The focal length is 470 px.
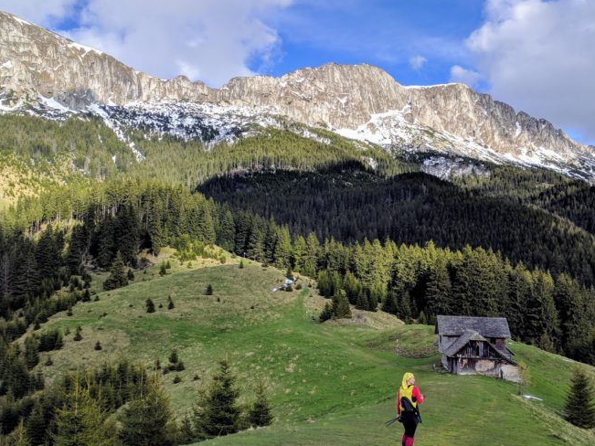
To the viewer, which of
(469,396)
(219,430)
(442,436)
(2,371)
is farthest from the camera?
(2,371)

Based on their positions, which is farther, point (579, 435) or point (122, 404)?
point (122, 404)

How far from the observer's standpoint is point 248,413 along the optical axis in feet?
133

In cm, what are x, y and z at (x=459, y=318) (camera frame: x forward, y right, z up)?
(6808, 2330, -1426)

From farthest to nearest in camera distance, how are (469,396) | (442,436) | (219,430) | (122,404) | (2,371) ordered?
1. (2,371)
2. (122,404)
3. (469,396)
4. (219,430)
5. (442,436)

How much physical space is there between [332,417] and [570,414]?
24825 millimetres

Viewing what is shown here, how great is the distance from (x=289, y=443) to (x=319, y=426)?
7206 mm

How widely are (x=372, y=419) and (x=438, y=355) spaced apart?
36.1 meters

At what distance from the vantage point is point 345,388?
49.5 meters

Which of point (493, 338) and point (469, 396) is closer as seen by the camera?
point (469, 396)

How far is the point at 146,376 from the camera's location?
196 feet

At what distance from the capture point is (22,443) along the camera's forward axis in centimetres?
4143

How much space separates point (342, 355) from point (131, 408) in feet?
96.8

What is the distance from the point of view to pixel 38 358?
69051mm

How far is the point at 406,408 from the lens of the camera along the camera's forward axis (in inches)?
875

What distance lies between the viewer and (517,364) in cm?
6216

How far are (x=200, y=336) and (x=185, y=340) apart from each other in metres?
2.55

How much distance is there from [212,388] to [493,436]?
21135 millimetres

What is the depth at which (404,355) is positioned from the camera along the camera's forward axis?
70.1m

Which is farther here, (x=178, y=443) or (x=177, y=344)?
(x=177, y=344)

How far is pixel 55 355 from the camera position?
69698mm

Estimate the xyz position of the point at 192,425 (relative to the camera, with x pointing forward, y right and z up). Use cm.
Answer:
(4247, -977, -1904)

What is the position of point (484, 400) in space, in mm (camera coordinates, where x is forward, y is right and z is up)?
(44277, 17656, -17086)
